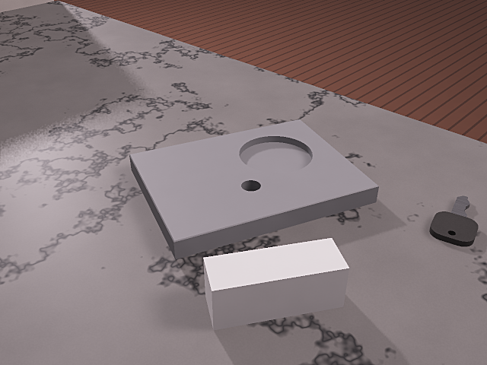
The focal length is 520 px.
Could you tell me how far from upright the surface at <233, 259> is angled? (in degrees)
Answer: 90 deg
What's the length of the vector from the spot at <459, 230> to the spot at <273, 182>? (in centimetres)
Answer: 10 cm
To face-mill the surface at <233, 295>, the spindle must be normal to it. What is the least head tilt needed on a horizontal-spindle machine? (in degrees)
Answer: 0 deg
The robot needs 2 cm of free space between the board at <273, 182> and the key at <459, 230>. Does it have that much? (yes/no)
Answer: yes
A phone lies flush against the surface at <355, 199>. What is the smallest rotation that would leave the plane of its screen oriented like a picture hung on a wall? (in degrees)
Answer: 0 deg
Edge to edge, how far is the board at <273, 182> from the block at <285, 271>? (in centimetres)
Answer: 3 cm
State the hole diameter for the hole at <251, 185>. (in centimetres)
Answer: 1 cm
